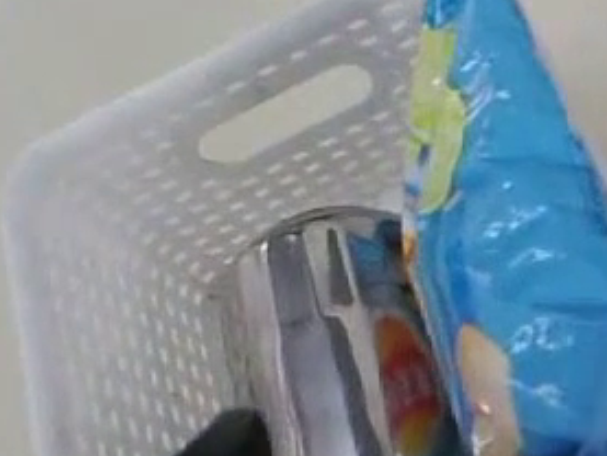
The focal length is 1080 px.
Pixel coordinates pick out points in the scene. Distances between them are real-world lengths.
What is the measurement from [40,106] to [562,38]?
0.686 feet

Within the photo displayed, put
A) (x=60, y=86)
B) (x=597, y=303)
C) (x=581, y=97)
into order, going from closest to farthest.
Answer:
1. (x=597, y=303)
2. (x=581, y=97)
3. (x=60, y=86)

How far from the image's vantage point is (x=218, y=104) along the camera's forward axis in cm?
30.4

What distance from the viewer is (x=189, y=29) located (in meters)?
0.420

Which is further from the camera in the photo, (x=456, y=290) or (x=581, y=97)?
(x=581, y=97)

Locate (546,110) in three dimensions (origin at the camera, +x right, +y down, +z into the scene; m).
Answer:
(0.045, -0.022, 0.196)

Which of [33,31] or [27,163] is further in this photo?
[33,31]

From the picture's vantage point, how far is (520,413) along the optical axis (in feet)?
0.589

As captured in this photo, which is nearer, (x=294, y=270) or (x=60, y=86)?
(x=294, y=270)

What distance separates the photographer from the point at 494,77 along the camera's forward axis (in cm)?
19.8

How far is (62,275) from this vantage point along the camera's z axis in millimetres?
297

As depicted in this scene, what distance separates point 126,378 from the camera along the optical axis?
29.9cm

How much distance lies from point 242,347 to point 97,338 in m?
0.041

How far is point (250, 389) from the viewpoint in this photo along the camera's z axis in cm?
27.8

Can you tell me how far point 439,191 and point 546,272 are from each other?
0.029 m

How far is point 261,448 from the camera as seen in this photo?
111mm

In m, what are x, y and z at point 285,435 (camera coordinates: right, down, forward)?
(-0.004, 0.050, 0.263)

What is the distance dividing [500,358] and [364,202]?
0.166 metres

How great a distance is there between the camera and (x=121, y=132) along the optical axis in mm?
304

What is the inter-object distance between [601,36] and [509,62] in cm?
15.5

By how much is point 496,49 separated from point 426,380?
9.6 centimetres

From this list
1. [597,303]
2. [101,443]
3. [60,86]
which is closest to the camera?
[597,303]

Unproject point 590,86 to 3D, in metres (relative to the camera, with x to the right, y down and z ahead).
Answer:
(0.091, -0.045, 0.334)
